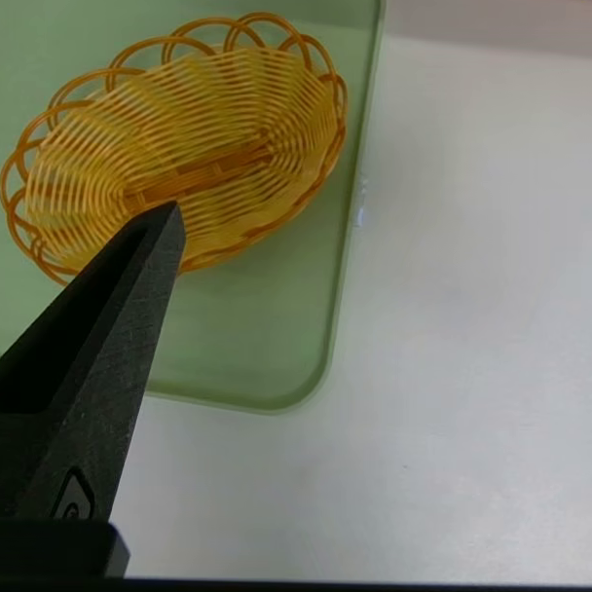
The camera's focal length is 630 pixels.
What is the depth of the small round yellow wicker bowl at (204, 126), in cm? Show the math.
True size ~ 18.6 cm
Edges: (18, 245), (331, 64)
Size in the image = sqrt((331 - 18)**2 + (245 - 64)**2) = 362 px
Distance = focal length * true size / size in the image = 630 * 18.6 / 362 = 32.4 cm
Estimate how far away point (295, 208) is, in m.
0.312
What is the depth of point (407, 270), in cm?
35.7
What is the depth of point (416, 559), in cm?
33.8
